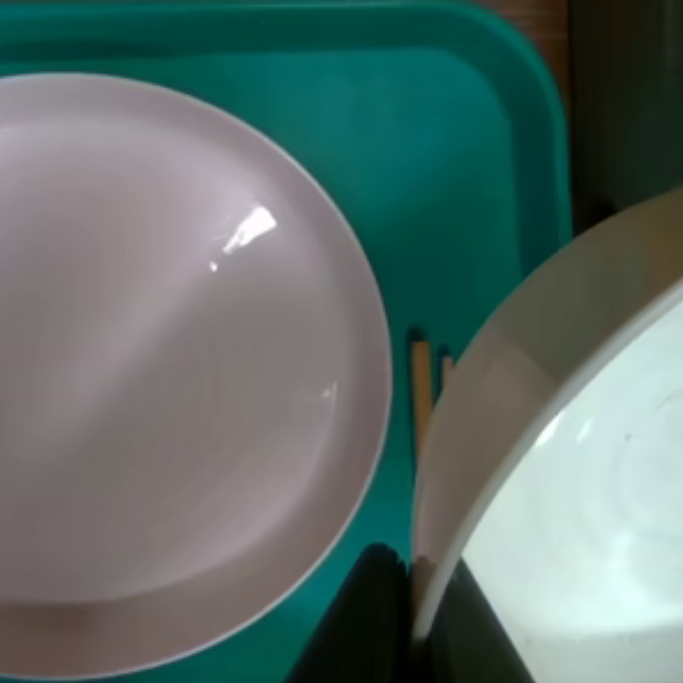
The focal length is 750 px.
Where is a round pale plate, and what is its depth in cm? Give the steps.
Position in the image: (58, 349)
Endpoints: (56, 74), (56, 677)
Apparent size = 677 − 74 = 603 px
True size ≈ 18.3 cm
Depth = focal length × true size ÷ apparent size = 750 × 18.3 ÷ 603 = 22.8 cm
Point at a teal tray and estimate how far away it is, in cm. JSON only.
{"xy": [398, 91], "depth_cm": 26.1}
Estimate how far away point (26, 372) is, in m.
0.235
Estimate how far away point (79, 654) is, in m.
0.236
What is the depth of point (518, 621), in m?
0.123
